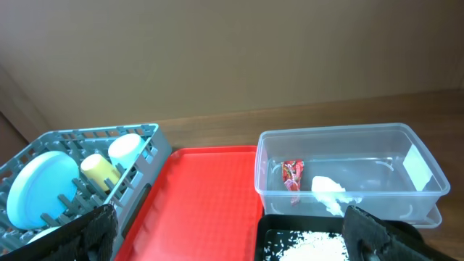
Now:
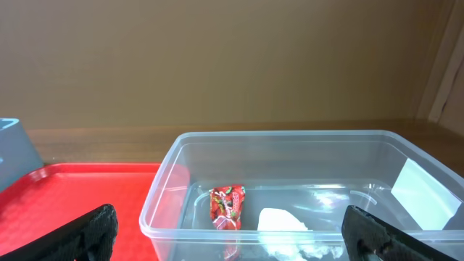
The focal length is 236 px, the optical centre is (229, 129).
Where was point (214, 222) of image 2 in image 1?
[285, 183]
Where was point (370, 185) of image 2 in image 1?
[390, 158]
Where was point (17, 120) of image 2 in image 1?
[157, 125]
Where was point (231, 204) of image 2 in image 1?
[295, 172]
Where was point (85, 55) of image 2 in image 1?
[181, 70]
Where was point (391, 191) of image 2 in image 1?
[403, 162]
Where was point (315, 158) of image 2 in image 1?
[349, 142]
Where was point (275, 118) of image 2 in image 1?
[325, 99]
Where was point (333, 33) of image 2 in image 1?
[374, 29]
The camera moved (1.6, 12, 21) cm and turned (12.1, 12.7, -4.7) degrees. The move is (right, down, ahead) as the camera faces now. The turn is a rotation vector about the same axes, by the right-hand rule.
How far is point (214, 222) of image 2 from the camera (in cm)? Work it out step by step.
Same point in image 1: (285, 183)
Lens distortion: small
Corrected for the turn = (285, 183) rotated by (-12.1, -12.7, 4.7) degrees = (227, 239)
Shift in y = 239 − 222 = 17 px
Pixels from centre = 239 − 129 = 110 px
Depth = (focal length × move down − pixels from centre × move ahead) / shift = (236 × 12 − 110 × 21) / 17 = (2832 − 2310) / 17 = 522 / 17 = 30.7 cm
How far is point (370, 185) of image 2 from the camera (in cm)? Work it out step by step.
Same point in image 1: (390, 158)
Lens distortion: small
Corrected for the turn = (390, 158) rotated by (-12.1, -12.7, 4.7) degrees = (324, 215)
Shift in x = 324 − 370 = -46 px
Pixels from centre = 324 − 229 = 95 px
Depth = (focal length × move right − pixels from centre × move ahead) / shift = (236 × 1.6 − 95 × 21) / (-46) = (377.6 − 1995) / (-46) = -1617.4 / (-46) = 35.2 cm
